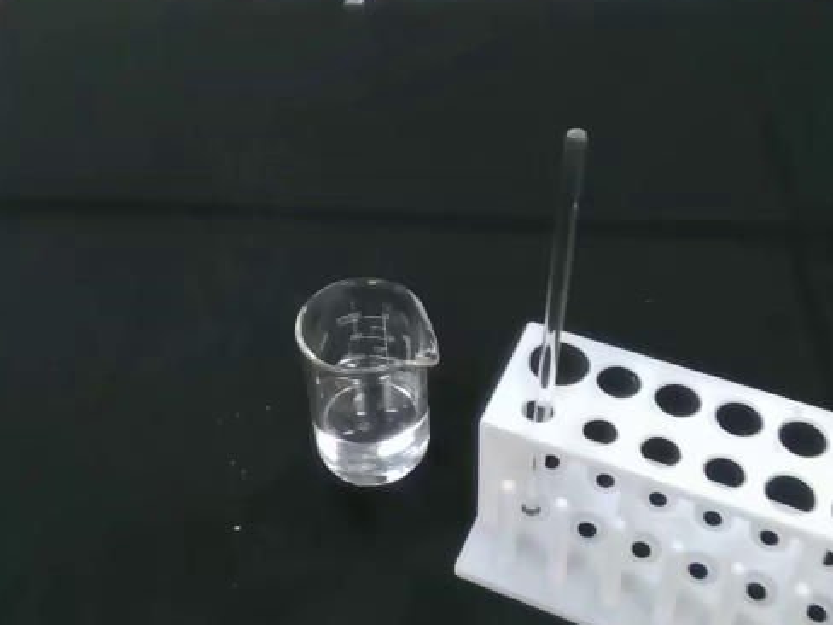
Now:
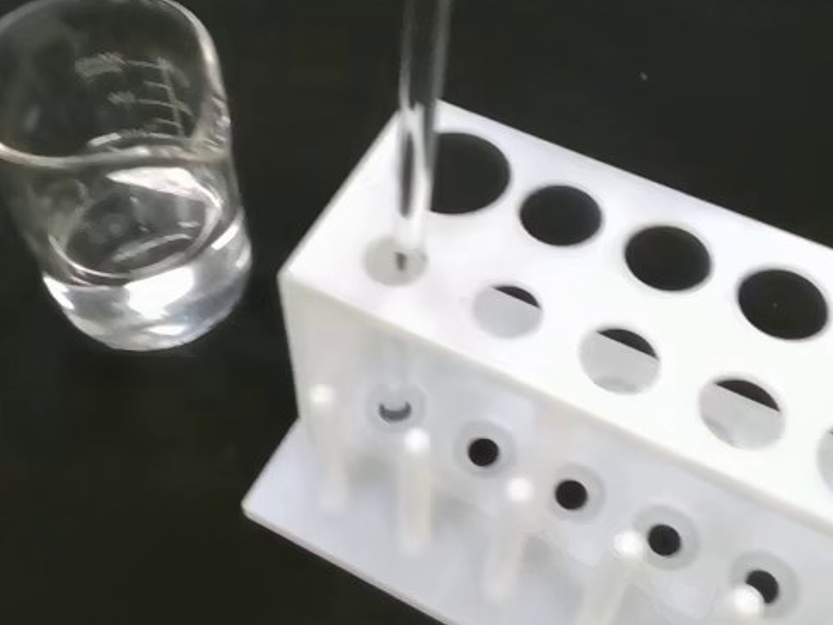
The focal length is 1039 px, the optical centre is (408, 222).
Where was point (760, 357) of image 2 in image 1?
[730, 446]
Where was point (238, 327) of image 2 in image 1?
[428, 470]
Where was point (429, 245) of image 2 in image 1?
[554, 402]
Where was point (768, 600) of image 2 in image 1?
[761, 598]
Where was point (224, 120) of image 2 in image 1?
[434, 342]
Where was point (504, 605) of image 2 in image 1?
[611, 610]
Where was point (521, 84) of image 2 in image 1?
[575, 310]
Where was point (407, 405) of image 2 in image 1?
[538, 506]
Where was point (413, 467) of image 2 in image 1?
[559, 521]
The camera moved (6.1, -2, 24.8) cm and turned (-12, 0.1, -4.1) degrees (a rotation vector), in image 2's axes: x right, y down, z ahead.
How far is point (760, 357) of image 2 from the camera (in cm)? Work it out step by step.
Match in image 1: (730, 446)
Lens distortion: small
Without the rotation = (730, 446) rotated by (12, -0.1, 4.1) degrees = (711, 247)
Disparity in y = 247 - 357 = -110 px
Pixels from centre = 247 - 222 = 25 px
Depth = (focal length * move down - pixels from centre * move ahead) / disparity = (1039 * (-2) - 25 * 24.8) / (-110) = (-2078 - 620) / (-110) = -2698 / (-110) = 24.5 cm
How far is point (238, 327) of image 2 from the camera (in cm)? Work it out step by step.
Match in image 1: (428, 470)
Lens distortion: small
Without the rotation = (428, 470) rotated by (12, -0.1, 4.1) degrees = (416, 249)
Disparity in x = 416 - 238 = 178 px
Pixels from centre = 416 - 408 = 8 px
Depth = (focal length * move right - pixels from centre * move ahead) / disparity = (1039 * 6.1 - 8 * 24.8) / 178 = (6337.9 - 198.4) / 178 = 6139.5 / 178 = 34.5 cm
